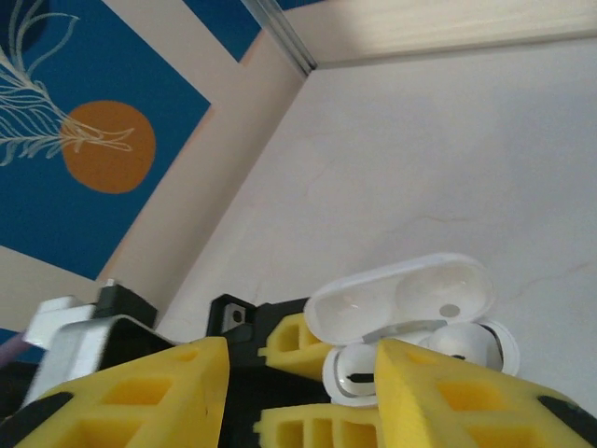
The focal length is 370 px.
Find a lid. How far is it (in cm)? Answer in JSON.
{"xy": [438, 287], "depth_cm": 10.9}
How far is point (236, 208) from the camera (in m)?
0.753
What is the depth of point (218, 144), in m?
0.784
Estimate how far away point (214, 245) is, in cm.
73.6
